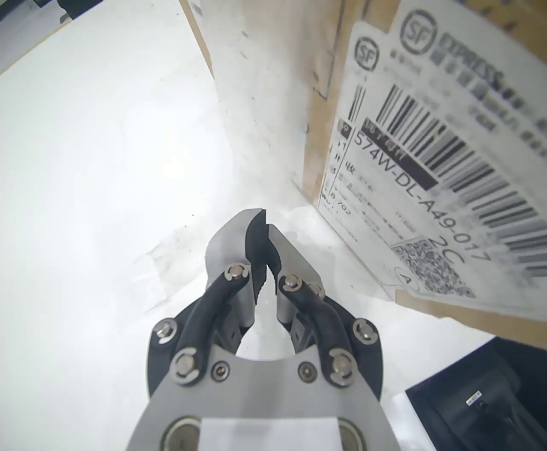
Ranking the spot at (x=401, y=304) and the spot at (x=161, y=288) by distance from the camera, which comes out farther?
spot at (x=161, y=288)
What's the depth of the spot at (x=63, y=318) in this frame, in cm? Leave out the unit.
17
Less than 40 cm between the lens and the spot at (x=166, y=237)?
Yes.
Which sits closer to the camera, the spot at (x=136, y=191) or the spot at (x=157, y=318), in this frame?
spot at (x=157, y=318)
